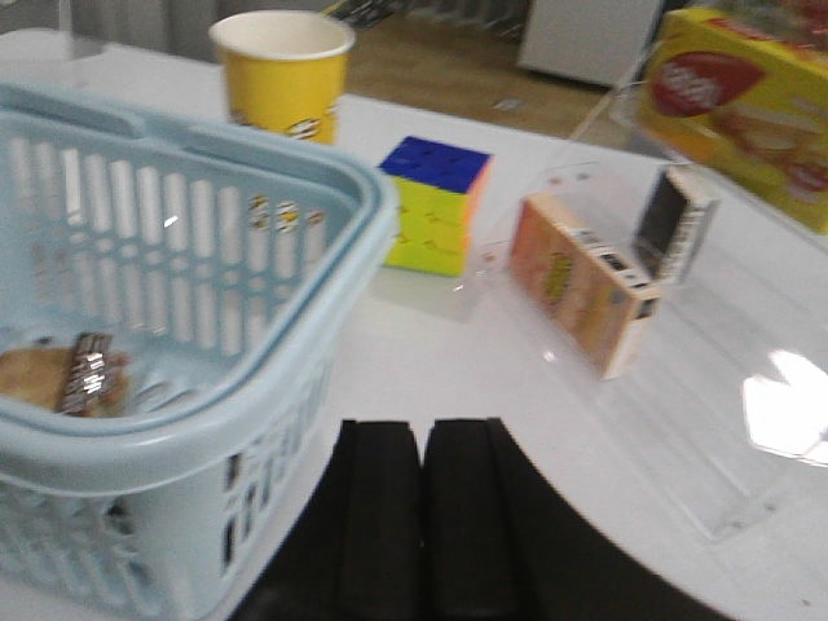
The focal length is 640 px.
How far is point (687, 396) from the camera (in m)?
0.500
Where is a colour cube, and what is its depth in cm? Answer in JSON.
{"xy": [434, 199], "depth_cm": 54.7}
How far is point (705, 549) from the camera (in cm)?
39.6
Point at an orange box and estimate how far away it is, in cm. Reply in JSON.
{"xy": [576, 291], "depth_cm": 50.9}
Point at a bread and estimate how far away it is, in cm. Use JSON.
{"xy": [45, 375], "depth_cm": 39.7}
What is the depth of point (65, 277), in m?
0.464
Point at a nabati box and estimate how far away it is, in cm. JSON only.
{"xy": [751, 105], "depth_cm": 44.1}
